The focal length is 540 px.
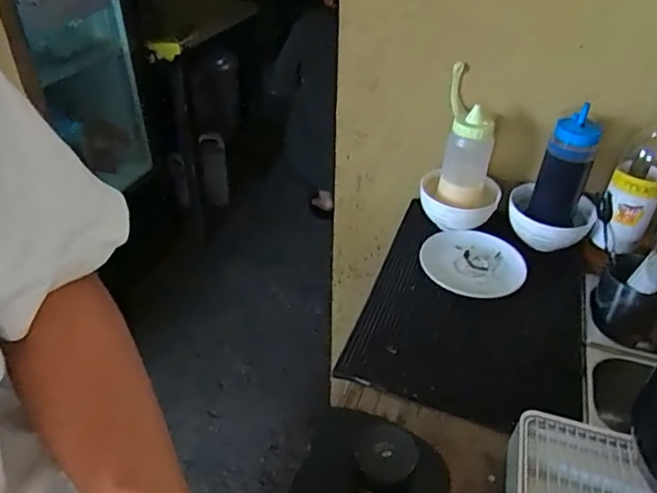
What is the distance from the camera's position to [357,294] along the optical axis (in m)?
1.159

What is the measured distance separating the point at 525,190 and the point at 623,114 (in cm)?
19.1

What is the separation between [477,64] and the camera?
884 mm

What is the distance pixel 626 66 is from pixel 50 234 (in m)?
0.840

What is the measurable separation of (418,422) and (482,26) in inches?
24.02

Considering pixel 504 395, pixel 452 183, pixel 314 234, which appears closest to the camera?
pixel 504 395

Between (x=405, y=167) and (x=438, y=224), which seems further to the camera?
(x=405, y=167)

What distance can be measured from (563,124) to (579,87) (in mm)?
130

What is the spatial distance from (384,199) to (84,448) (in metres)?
0.807

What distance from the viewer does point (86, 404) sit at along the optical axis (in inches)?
11.64

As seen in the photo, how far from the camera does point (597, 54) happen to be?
2.672 feet

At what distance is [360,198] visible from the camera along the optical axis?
41.34 inches

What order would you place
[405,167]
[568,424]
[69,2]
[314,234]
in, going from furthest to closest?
[314,234], [69,2], [405,167], [568,424]

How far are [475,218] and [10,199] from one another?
2.275ft

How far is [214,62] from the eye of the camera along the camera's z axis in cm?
258.5

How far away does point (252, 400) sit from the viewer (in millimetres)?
1573

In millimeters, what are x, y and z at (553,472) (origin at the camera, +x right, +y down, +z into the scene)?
(219, 219, 521)

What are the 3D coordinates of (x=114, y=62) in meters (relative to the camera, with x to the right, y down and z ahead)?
(-0.618, -0.532, 1.552)

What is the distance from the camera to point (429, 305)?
0.809m

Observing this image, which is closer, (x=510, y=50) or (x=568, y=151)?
(x=568, y=151)

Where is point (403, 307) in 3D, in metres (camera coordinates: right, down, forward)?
(0.115, 0.094, 0.827)

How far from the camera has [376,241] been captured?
1.079 metres
